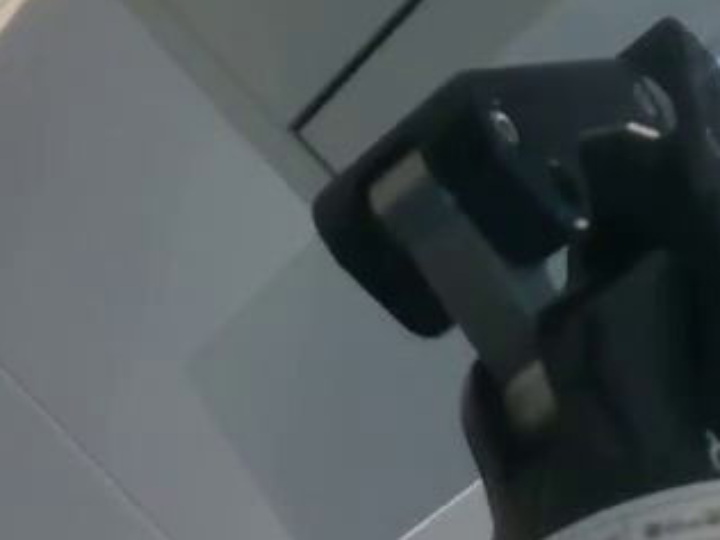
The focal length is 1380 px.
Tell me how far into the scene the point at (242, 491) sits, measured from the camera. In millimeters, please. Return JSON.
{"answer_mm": 1355}
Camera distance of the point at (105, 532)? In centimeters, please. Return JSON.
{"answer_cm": 137.6}
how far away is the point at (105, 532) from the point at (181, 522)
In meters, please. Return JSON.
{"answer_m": 0.074}
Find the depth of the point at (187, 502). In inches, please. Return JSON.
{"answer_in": 53.6}
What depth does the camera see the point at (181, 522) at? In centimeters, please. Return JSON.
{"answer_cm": 136.5}
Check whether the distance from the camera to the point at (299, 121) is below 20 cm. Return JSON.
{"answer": false}
